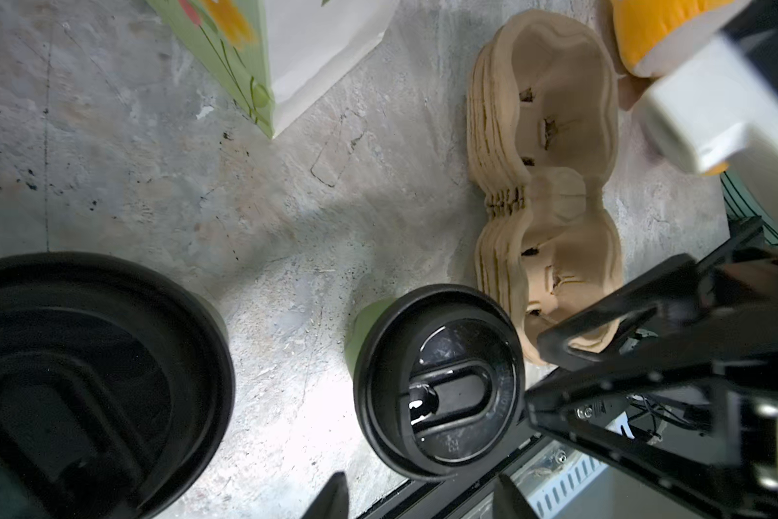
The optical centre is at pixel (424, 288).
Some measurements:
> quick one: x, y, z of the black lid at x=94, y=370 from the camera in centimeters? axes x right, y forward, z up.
-9.5, 9.7, -1.9
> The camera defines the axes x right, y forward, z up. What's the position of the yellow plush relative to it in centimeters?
21.2, 28.6, 22.2
